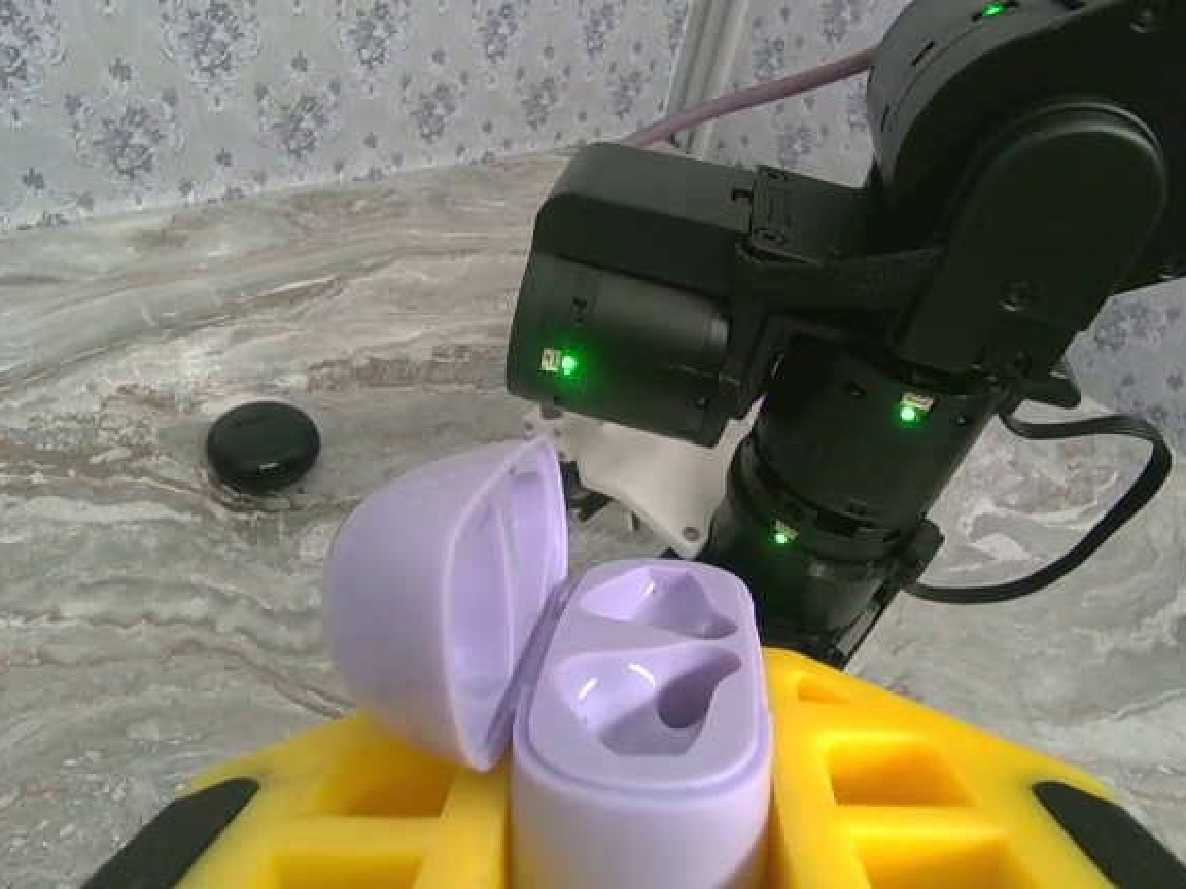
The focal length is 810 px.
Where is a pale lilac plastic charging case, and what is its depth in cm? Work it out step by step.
Position in the image: (622, 673)
Edge pixels: (336, 663), (762, 663)
Size in pixels = 762 - 336 = 426 px
Real size ≈ 3.7 cm
Depth = focal length × real size / size in pixels = 810 × 3.7 / 426 = 7.0 cm
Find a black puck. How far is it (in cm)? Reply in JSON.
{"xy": [264, 445], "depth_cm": 36.9}
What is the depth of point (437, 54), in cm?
64.7
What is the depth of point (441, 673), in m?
0.057
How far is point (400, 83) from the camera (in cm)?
63.8
